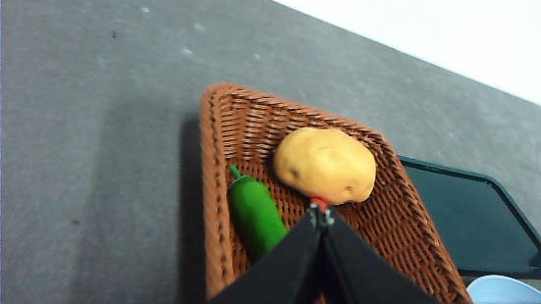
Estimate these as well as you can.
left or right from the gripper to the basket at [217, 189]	Left.
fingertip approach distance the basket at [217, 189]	135 mm.
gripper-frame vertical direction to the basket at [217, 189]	Down.
